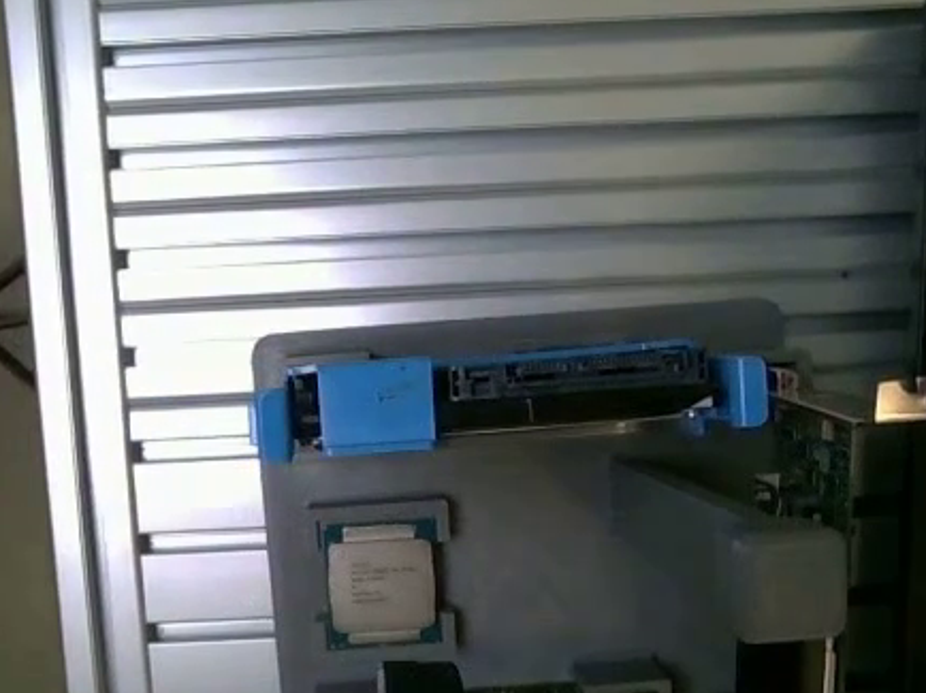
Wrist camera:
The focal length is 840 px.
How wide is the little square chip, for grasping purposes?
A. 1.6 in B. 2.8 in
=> A
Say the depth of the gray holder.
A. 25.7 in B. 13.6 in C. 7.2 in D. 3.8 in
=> B
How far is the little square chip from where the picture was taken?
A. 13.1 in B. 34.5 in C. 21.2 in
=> A
